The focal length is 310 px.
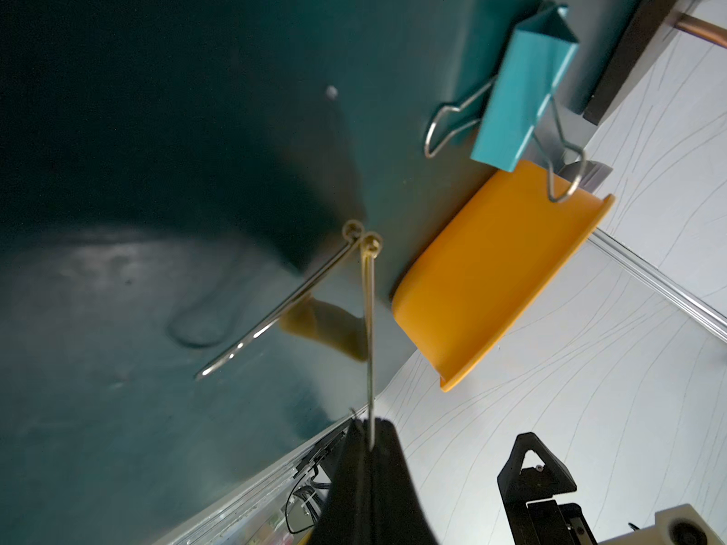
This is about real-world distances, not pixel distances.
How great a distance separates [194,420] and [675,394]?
100.9 cm

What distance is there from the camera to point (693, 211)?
55.8 centimetres

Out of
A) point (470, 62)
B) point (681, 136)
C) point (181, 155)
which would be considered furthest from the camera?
point (681, 136)

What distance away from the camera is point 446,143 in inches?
4.63

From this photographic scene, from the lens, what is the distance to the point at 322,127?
0.07m

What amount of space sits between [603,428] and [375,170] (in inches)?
36.65

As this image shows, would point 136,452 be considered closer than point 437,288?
Yes

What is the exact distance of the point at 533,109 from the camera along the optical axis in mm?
109

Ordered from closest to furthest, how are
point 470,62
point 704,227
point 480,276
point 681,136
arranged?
point 470,62 → point 480,276 → point 681,136 → point 704,227

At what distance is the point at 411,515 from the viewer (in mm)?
61

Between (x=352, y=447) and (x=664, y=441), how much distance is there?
98.3 centimetres

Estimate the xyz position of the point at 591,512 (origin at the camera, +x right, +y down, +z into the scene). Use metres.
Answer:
(0.529, 0.519, 0.704)

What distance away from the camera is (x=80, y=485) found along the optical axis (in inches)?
3.77

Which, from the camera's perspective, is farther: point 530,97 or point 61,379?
point 530,97

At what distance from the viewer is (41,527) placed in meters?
0.10

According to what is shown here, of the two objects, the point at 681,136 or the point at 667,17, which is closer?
the point at 667,17

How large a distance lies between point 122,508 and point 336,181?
15.1 centimetres

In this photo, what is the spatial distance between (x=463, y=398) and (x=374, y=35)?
0.86 metres

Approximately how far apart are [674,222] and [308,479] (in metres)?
0.85

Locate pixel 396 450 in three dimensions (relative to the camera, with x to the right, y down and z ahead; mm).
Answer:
(9, 42, 79)

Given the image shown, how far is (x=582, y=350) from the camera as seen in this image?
759 millimetres

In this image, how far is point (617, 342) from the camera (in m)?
0.74

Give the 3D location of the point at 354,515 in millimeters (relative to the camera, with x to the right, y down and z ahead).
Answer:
(-2, 45, 62)
